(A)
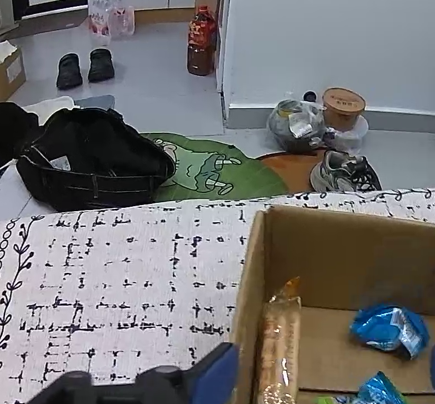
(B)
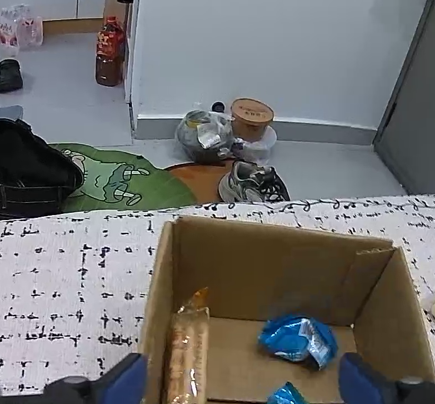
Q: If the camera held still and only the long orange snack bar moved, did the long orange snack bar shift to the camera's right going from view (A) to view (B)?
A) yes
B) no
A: B
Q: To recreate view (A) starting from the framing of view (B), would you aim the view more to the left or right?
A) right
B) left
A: B
